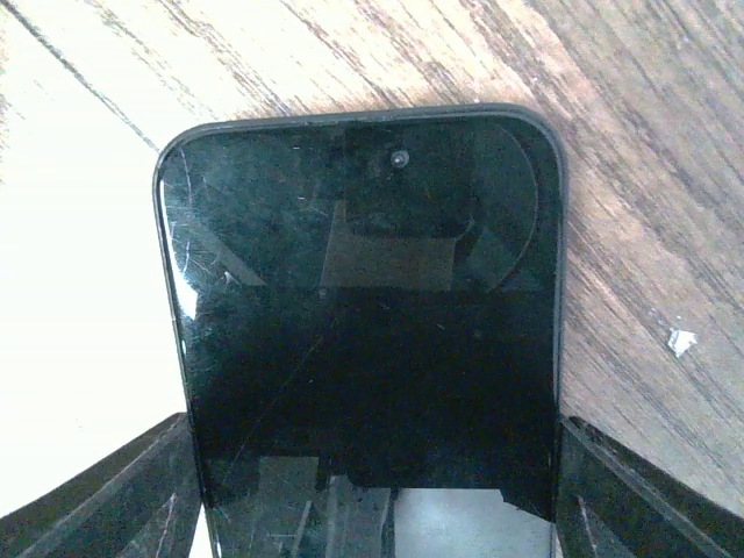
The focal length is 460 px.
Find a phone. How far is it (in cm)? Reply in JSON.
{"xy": [365, 260], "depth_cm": 8.1}
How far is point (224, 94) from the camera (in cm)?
8.3
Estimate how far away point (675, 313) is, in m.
0.091
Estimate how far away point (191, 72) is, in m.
0.082
